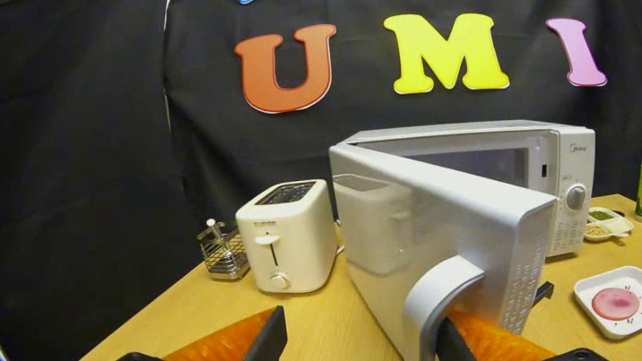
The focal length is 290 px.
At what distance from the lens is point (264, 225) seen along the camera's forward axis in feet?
1.240

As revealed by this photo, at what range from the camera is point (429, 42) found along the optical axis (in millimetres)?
654

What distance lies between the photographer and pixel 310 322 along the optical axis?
32.9 centimetres

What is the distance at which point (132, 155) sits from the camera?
66.1cm

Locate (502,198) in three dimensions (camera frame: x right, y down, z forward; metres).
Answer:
(0.078, 0.008, 0.104)

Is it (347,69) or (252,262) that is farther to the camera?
(347,69)

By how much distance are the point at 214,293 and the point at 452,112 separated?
72.3 centimetres

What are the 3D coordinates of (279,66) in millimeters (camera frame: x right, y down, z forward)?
(-125, -355, 726)

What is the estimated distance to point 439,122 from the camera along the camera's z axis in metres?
0.687

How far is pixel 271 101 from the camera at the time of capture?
2.421 ft

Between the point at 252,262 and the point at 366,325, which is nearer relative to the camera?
the point at 366,325

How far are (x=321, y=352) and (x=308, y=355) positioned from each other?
0.050 feet

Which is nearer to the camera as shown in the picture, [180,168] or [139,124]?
[139,124]

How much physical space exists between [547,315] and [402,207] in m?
0.277

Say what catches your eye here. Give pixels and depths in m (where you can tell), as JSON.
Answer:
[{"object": "small wire rack", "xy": [224, 253]}, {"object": "white toaster", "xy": [286, 235], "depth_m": 0.376}, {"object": "microwave oven", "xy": [512, 167], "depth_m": 0.381}]

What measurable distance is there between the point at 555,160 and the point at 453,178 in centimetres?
29.4

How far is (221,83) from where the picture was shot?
740mm

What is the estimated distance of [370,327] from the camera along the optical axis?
299 mm
